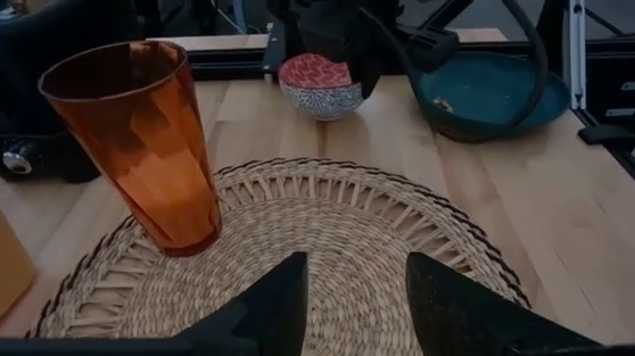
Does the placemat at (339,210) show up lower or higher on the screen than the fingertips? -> higher
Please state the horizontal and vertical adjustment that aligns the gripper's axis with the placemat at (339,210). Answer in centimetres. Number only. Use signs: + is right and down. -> [-0.2, 7.0]
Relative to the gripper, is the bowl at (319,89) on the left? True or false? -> true
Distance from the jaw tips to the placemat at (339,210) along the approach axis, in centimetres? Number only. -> 24.3
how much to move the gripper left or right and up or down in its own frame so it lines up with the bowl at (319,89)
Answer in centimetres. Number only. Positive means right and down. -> [-2.4, -4.0]
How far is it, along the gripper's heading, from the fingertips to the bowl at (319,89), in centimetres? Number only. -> 35.5
